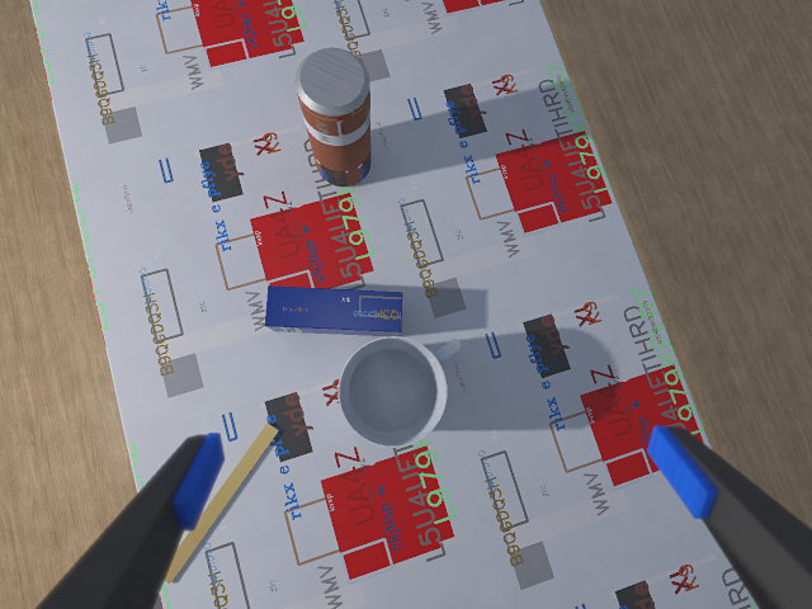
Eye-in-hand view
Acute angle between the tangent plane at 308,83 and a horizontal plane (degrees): 1
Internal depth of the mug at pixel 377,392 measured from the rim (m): 0.076
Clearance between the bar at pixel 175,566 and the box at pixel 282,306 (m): 0.081
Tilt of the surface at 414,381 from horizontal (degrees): 0
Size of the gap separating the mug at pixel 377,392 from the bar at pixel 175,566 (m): 0.067
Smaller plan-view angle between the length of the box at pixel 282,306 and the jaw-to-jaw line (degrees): 3
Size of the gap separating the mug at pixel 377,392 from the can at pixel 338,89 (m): 0.156
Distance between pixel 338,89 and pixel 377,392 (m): 0.248
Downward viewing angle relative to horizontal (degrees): 80
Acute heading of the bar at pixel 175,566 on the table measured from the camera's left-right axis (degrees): 56
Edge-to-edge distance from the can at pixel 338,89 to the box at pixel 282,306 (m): 0.107
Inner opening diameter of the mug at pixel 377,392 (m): 0.079
